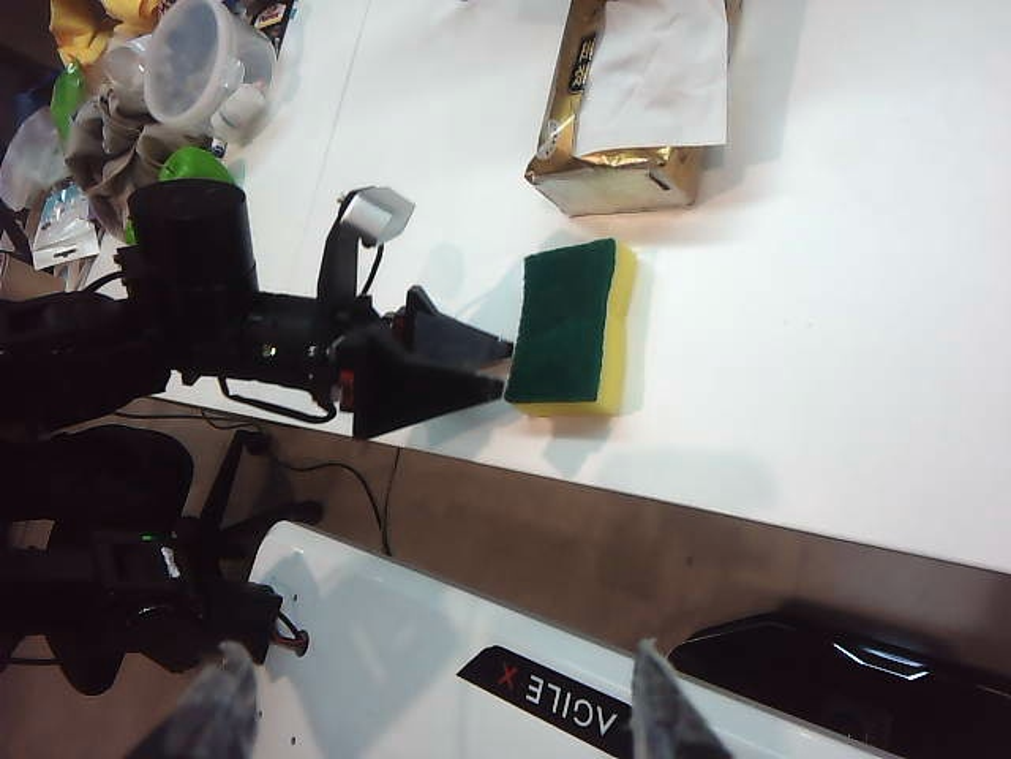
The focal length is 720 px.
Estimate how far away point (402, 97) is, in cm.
68.6
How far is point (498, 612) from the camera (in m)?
0.452
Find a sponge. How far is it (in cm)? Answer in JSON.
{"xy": [566, 370], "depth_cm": 42.6}
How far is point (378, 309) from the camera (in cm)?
62.2
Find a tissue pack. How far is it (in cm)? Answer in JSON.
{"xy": [616, 181], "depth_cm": 42.7}
